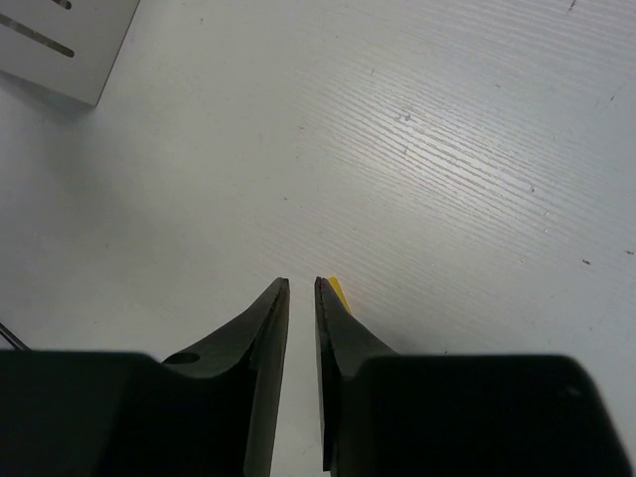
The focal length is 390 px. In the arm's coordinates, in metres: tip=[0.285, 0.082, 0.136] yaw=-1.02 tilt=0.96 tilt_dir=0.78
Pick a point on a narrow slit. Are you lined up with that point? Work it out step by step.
Narrow slit: pixel (52, 45)
Going straight down, the gripper lands at: (367, 275)
Error right in the image ≈ -0.229 m
Error up in the image ≈ 0.171 m
Image right, in the arm's axes = (cos(yaw), sin(yaw)) = (cos(-1.02), sin(-1.02)) = (0.523, -0.852)
Image up, in the arm's axes = (-sin(yaw), cos(yaw)) = (0.852, 0.523)
Move = error right · image right + error up · image up = -0.229 · (0.523, -0.852) + 0.171 · (0.852, 0.523) = (0.026, 0.285) m
Target = tip + move = (0.285, 0.082) + (0.026, 0.285) = (0.311, 0.367) m
Distance to move = √(0.026² + 0.285²) = 0.286 m
Lined up (within 0.02 m)? 0.286 ≥ 0.02, so no
